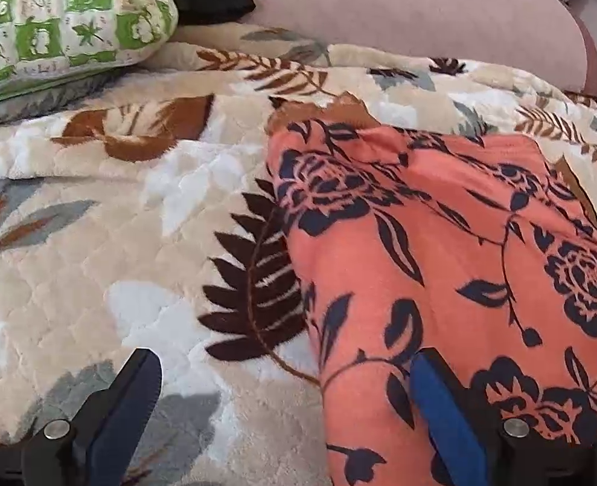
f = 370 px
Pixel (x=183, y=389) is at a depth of 15.2 centimeters.
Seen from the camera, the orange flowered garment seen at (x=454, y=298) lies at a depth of 14.1 centimeters.
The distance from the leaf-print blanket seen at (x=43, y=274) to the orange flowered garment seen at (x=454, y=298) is 21.2 centimeters.
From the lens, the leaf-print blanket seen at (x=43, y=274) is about 17.5 centimeters away.
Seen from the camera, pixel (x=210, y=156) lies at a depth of 25.5 centimeters.
